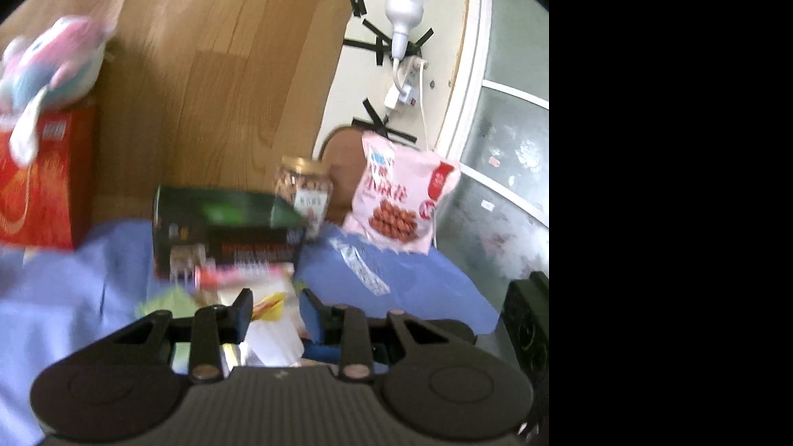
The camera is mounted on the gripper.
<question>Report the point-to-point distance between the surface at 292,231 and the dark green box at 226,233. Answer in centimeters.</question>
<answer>roughly 8.9cm</answer>
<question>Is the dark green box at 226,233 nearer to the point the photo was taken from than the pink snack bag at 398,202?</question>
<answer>yes</answer>
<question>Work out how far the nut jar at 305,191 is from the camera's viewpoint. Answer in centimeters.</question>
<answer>roughly 41.6cm</answer>
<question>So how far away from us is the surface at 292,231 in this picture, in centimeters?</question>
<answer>roughly 33.5cm</answer>
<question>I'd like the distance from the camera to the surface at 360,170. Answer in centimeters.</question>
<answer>roughly 52.2cm</answer>
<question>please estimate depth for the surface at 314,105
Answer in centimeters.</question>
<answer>roughly 43.5cm</answer>
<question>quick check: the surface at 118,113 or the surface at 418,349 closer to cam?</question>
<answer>the surface at 418,349</answer>
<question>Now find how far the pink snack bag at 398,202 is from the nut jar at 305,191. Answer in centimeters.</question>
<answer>roughly 20.9cm</answer>
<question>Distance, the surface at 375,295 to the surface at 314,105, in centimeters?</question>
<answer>roughly 35.4cm</answer>
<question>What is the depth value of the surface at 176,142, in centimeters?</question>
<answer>roughly 38.1cm</answer>
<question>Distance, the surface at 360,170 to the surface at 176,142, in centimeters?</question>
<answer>roughly 37.3cm</answer>
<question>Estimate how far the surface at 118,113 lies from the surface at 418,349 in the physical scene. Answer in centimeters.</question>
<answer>roughly 45.0cm</answer>
